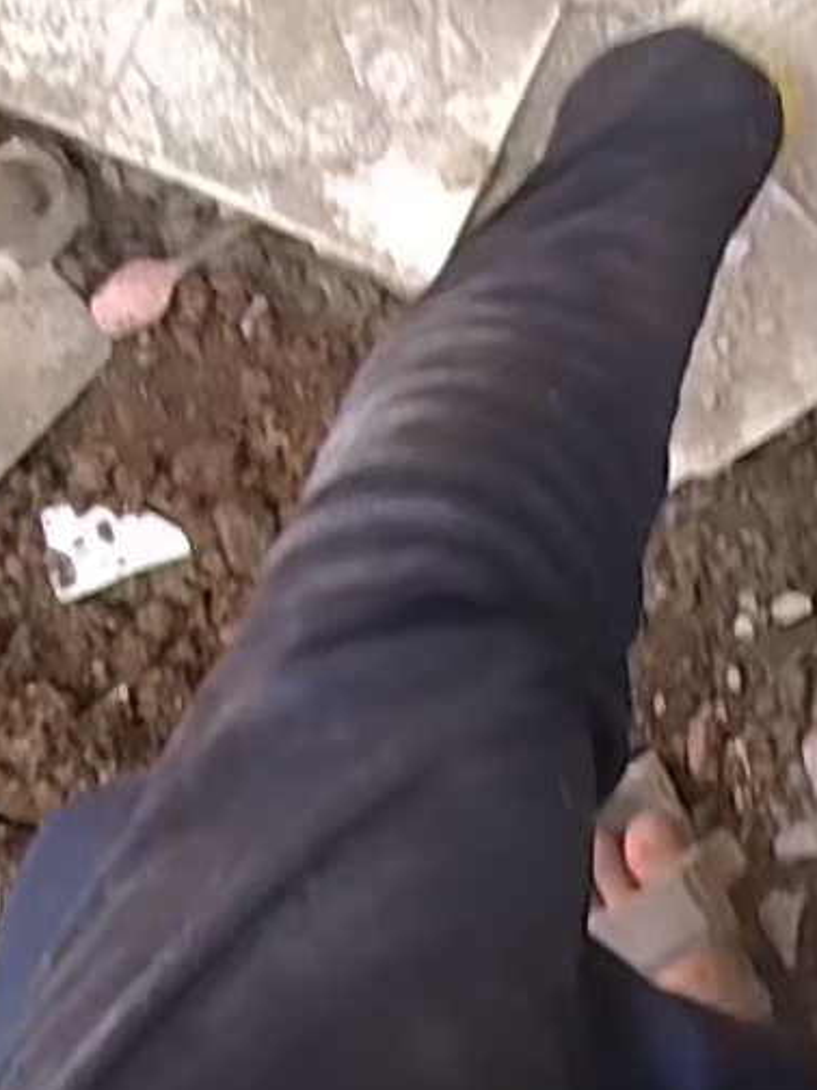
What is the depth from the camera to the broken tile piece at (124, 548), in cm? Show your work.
Opposite edges: (44, 554), (191, 554)
Real size parallel to the image plane ≈ 8.7 cm
Size in the image = 191 − 44 = 147 px
Focal length ≈ 1290 px
Depth = focal length × real size / size in the image = 1290 × 8.7 / 147 = 76.3 cm
